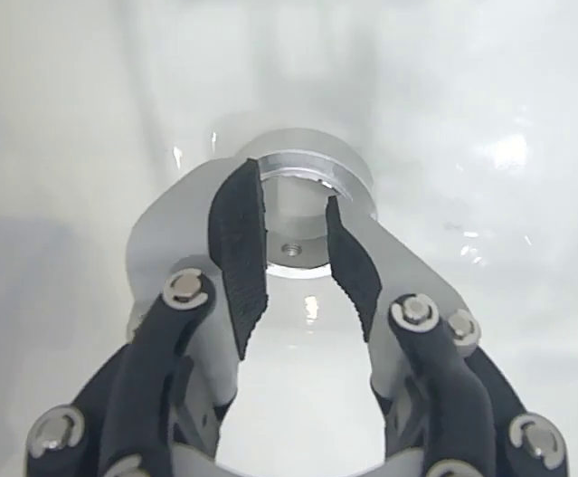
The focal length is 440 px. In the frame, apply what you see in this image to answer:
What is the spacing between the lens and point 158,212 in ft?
0.345

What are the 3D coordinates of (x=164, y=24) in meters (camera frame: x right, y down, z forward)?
(-0.033, -0.056, 0.109)

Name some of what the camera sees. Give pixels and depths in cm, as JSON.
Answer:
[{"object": "flanged hub", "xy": [310, 168], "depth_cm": 12.4}]

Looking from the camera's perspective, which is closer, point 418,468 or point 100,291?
point 418,468

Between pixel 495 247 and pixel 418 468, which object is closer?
pixel 418 468

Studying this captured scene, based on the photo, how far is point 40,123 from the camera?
0.432 ft

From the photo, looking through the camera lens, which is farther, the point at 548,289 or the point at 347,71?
the point at 548,289

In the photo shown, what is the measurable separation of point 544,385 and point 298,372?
10.8 centimetres

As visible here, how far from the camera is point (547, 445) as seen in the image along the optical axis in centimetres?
7.2

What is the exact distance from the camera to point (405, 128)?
0.120 meters

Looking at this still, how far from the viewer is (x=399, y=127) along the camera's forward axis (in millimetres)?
120

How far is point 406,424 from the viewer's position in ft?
0.260

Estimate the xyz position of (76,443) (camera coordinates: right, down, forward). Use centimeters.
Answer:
(-3.4, 3.3, 7.0)

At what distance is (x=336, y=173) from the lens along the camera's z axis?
12.5cm

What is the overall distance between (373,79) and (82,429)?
0.331 ft

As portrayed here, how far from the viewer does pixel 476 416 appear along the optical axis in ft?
0.236

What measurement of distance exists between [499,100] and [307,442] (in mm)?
199
